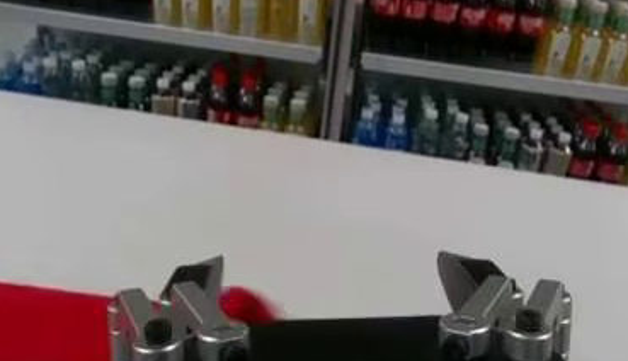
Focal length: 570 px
<question>What's the depth to the spot at pixel (58, 176)? Tell me briefly.</question>
<answer>Roughly 0.505 m.</answer>
<question>Which is nearer to us in this shot, the spot at pixel (359, 169) or the spot at pixel (416, 293)? Answer in a sentence.</question>
<answer>The spot at pixel (416, 293) is in front.</answer>
<question>Of the spot at pixel (68, 174) and the spot at pixel (9, 256), which lies nearer to the camera? Answer in a sentence.</question>
<answer>The spot at pixel (9, 256) is closer.</answer>
<question>Is the spot at pixel (319, 99) out past 1 m from the camera?</question>
<answer>yep</answer>
<question>Work out how far the spot at pixel (9, 256) is from the spot at pixel (319, 99). Answer in a sentence.</question>
<answer>My estimate is 1.042 m.</answer>
<question>Distance of the spot at pixel (230, 203) from camera < 0.3 m?</question>
<answer>nope</answer>
